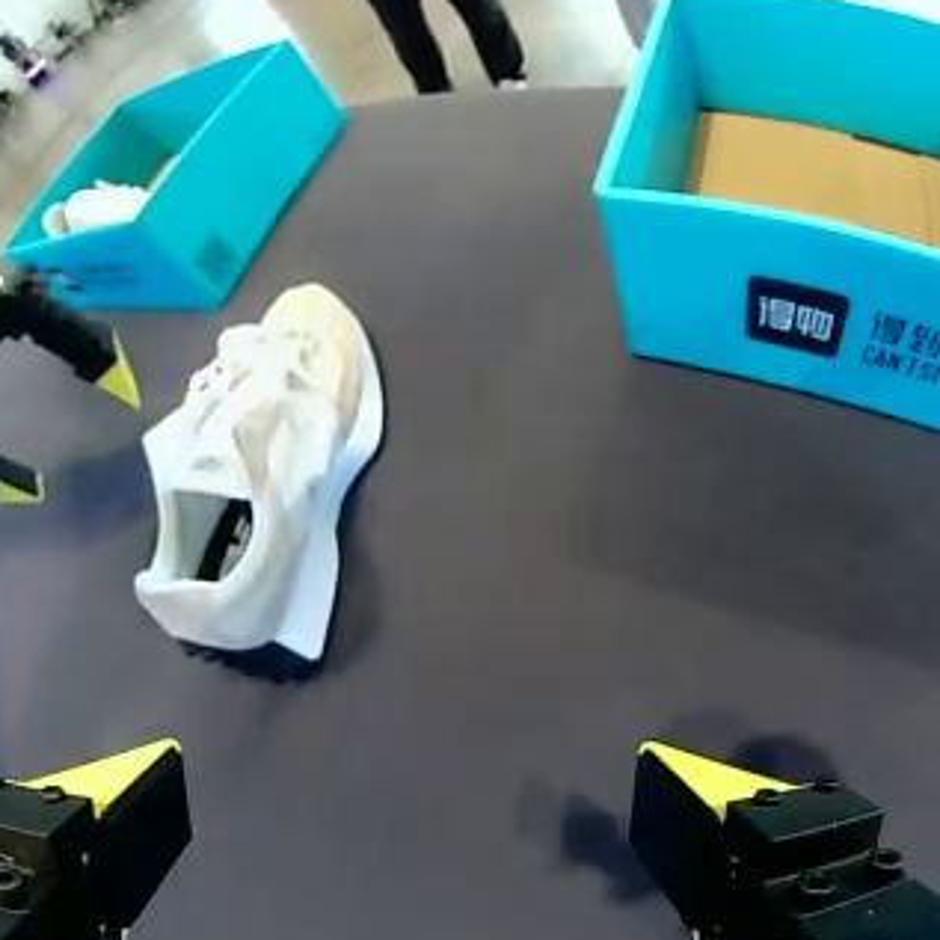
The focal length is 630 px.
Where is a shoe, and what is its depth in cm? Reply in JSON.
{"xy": [265, 464], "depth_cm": 36.0}
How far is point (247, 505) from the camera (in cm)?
41.3
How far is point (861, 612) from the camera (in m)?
0.275
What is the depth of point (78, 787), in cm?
7.9
